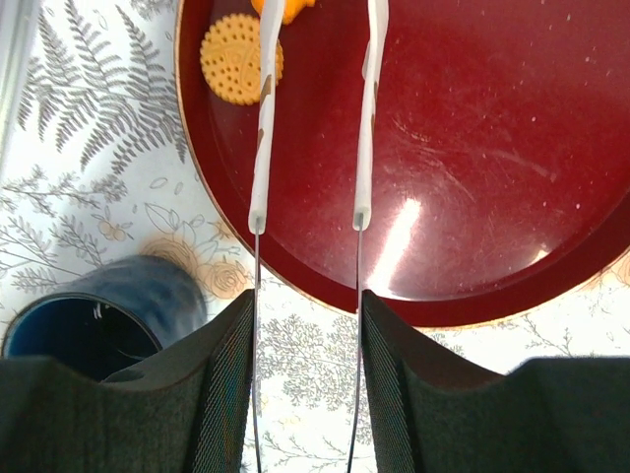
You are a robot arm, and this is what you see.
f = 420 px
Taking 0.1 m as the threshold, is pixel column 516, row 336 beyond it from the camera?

Yes

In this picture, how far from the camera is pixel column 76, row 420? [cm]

Around 4.0 cm

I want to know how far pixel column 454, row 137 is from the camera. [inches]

Around 10.3 in

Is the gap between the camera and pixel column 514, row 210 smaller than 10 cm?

No

